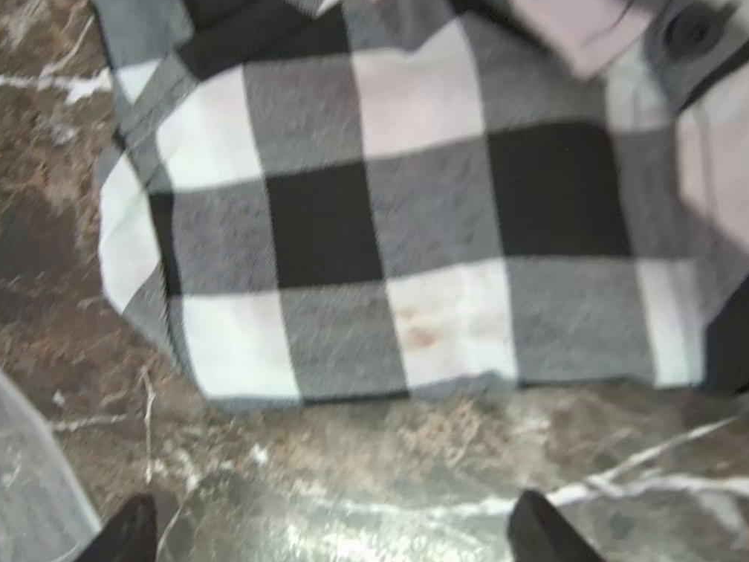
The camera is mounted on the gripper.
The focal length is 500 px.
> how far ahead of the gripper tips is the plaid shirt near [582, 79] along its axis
8.1 cm from the fingertips.
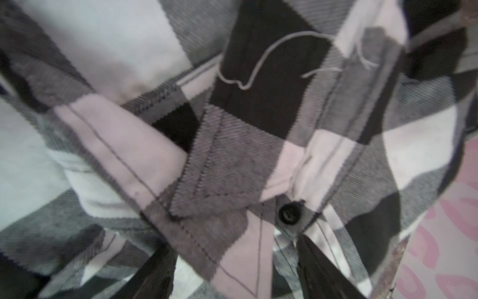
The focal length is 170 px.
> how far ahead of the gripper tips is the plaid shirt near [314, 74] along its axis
1.4 cm from the fingertips.
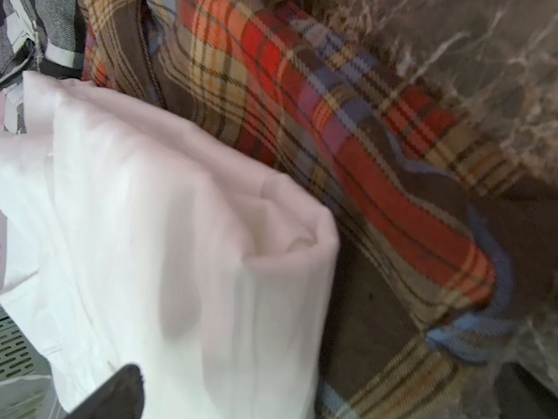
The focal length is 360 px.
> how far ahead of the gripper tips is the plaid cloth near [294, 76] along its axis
4.2 cm from the fingertips.
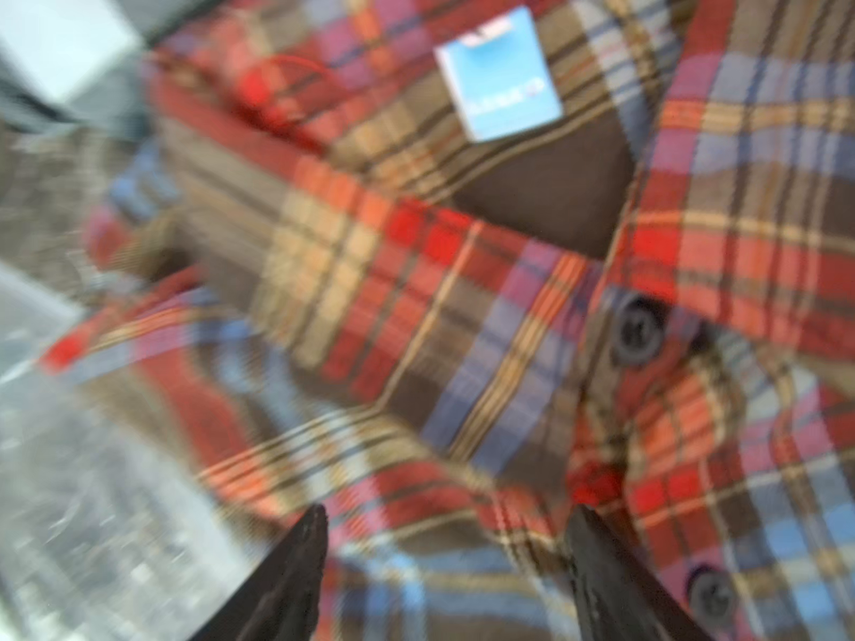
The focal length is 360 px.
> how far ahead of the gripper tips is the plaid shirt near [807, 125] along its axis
1.8 cm from the fingertips.
